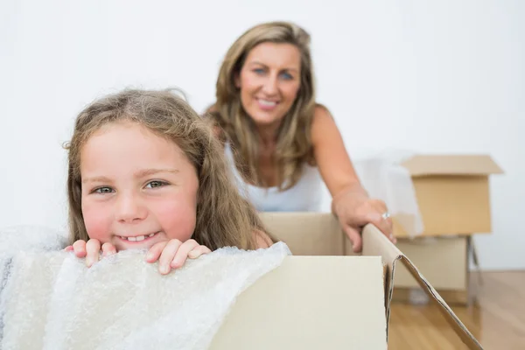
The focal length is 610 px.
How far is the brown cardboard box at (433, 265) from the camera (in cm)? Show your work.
Endpoints: (395, 271), (468, 271)
Physical size ~ 23.2 cm
Size in the image = 468 - 395 = 73 px
Distance from the camera = focal length * physical size / size in the image = 610 * 23.2 / 73 = 193.9 cm
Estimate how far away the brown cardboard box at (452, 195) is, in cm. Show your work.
Endpoints: (405, 167), (500, 168)
Physical size ~ 30.0 cm
Size in the image = sqrt((500 - 405)**2 + (168 - 167)**2) = 95 px
Distance from the camera = focal length * physical size / size in the image = 610 * 30.0 / 95 = 192.6 cm
